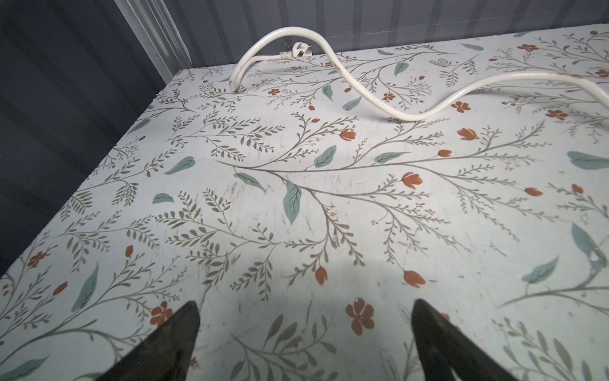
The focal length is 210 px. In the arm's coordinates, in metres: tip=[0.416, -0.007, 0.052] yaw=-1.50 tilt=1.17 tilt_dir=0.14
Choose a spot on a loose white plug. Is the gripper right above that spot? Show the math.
Loose white plug: pixel (300, 51)
Going straight down, the gripper lands at: (313, 330)
Error right in the picture ≈ -0.006 m
Error up in the picture ≈ 0.348 m
Picture right, in the arm's axes = (cos(yaw), sin(yaw)) = (cos(-1.50), sin(-1.50)) = (0.071, -0.997)
Picture up, in the arm's axes = (-sin(yaw), cos(yaw)) = (0.997, 0.071)
Move = error right · picture right + error up · picture up = -0.006 · (0.071, -0.997) + 0.348 · (0.997, 0.071) = (0.347, 0.031) m
Goal = tip + move = (0.416, -0.007) + (0.347, 0.031) = (0.763, 0.024) m
Distance to move = √(0.347² + 0.031²) = 0.348 m
Lined up (within 0.02 m)? 0.348 ≥ 0.02, so no
